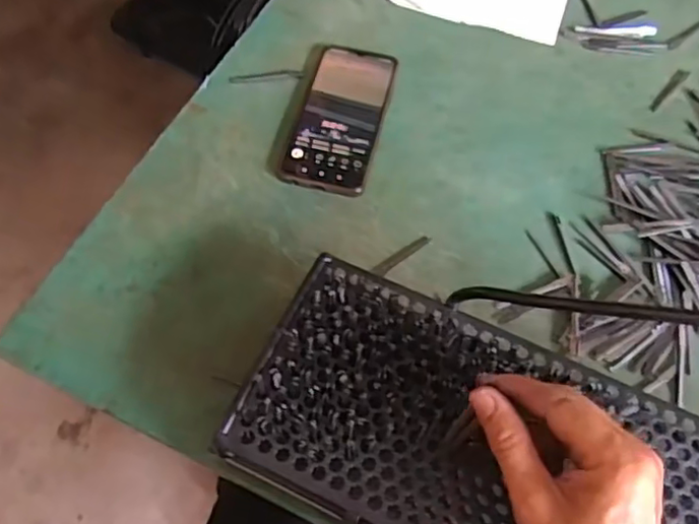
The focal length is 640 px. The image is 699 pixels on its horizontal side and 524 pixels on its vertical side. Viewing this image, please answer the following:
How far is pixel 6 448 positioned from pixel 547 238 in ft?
3.14

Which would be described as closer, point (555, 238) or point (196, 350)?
point (196, 350)

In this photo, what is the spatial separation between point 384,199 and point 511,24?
0.856 ft

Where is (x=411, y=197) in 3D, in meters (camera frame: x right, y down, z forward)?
(0.053, -0.055, 0.543)

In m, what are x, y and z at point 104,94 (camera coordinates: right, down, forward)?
(-0.530, -0.361, 1.373)

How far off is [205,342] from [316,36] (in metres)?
0.34

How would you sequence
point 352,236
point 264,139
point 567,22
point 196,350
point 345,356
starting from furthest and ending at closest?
point 567,22
point 264,139
point 352,236
point 196,350
point 345,356

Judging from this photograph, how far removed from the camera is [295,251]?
1.677 ft

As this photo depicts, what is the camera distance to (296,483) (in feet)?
1.19

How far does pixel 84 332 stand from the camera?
0.47 metres

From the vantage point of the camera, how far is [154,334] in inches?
18.76

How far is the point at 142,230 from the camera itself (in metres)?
0.52

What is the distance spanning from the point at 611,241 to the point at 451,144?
16.1 cm

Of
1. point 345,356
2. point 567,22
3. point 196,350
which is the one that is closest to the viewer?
point 345,356

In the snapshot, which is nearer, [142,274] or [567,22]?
[142,274]

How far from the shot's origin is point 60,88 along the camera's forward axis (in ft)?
4.55

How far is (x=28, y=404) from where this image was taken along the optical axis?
3.511 feet

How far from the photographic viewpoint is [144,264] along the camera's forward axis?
0.51 meters

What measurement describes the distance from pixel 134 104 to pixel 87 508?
2.670 feet

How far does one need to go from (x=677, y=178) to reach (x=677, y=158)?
0.02 metres

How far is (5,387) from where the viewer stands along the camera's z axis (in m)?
1.08

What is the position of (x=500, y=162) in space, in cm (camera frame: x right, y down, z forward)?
(13.5, -8.9, 56.8)
